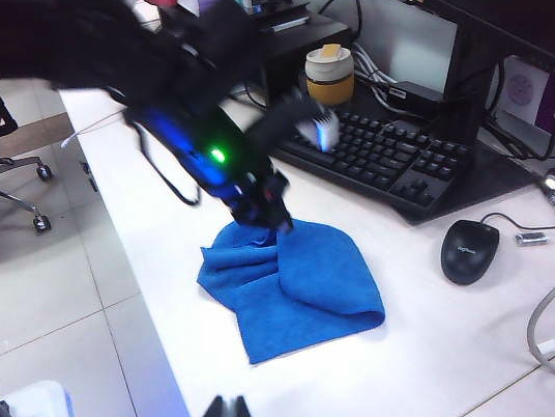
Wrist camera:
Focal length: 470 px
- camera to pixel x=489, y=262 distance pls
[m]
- About 0.58 meters
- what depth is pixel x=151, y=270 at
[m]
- About 0.65 meters
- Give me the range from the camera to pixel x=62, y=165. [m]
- About 2.43 meters
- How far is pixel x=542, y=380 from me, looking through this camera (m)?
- About 0.48 meters
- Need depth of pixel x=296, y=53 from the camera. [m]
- About 0.87 meters
